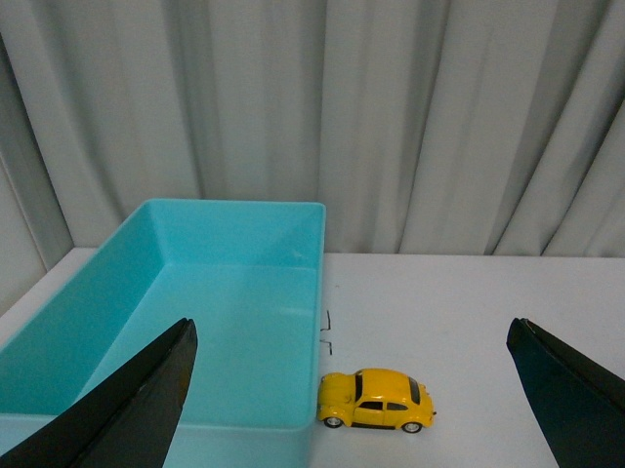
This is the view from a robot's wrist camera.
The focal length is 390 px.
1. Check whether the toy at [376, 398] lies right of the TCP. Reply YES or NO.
YES
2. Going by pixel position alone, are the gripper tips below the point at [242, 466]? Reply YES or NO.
NO.
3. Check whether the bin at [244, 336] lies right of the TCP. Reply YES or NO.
NO
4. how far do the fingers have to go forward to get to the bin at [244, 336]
Around 25.1 centimetres to go.
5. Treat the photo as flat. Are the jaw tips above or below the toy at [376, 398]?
In the photo, the jaw tips are above the toy at [376, 398].
